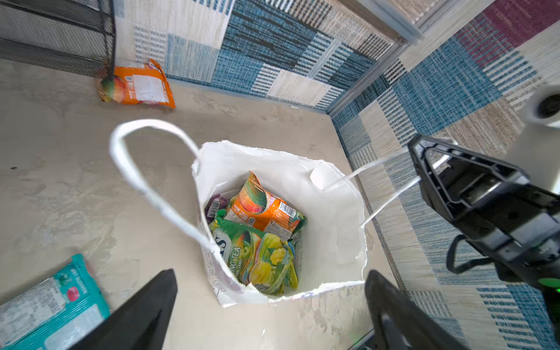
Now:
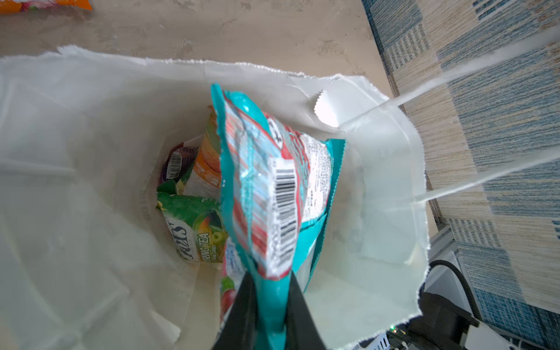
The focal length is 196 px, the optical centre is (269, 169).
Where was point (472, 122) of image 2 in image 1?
[411, 210]
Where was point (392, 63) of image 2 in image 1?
[355, 164]
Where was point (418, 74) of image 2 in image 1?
[373, 174]
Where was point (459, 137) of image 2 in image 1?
[405, 220]
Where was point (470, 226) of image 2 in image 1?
[427, 297]
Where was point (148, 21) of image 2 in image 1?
[205, 118]
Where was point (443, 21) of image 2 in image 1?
[383, 145]
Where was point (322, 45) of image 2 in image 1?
[309, 147]
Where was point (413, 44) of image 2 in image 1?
[367, 155]
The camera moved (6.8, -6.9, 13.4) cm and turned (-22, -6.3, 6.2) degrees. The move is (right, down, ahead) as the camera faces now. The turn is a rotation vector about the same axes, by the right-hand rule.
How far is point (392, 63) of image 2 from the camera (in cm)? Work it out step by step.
Match in image 1: (355, 164)
Lens distortion: small, but non-square pixels can throw off triangulation
Depth ≈ 58.6 cm
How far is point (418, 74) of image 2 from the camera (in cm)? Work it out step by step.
Match in image 1: (373, 174)
Lens distortion: small, but non-square pixels can throw off triangulation
Depth ≈ 53.5 cm
